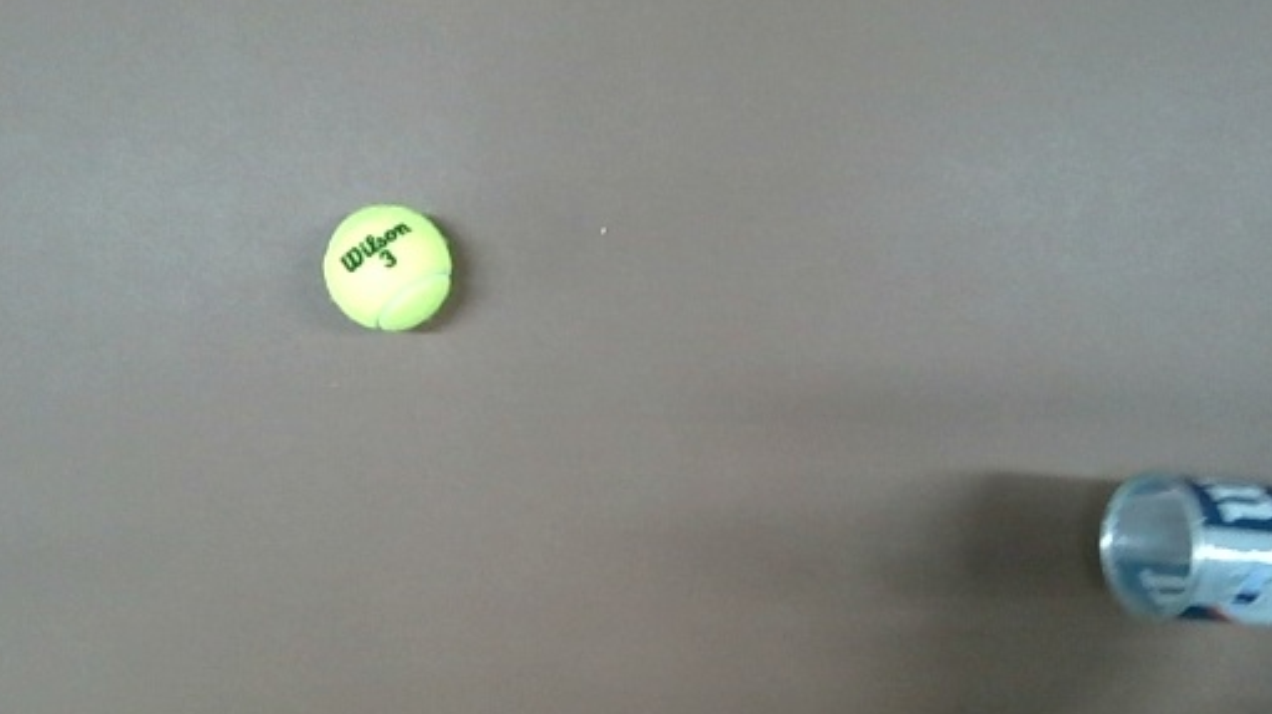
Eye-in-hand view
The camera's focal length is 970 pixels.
Q1. Treating the picture as a map oriented with north at the top, which is further south: the can at [1255, 552] or the ball at [390, 265]?
A1. the can

Q2. To correct an aim that landed on the ball at [390, 265] when the can at [1255, 552] was the target, which way in the image should it move, right or left?
A2. right

Q3. Sliding the can at [1255, 552] away from the ball at [390, 265]? Push it left or right, as the camera sees it?
A3. right

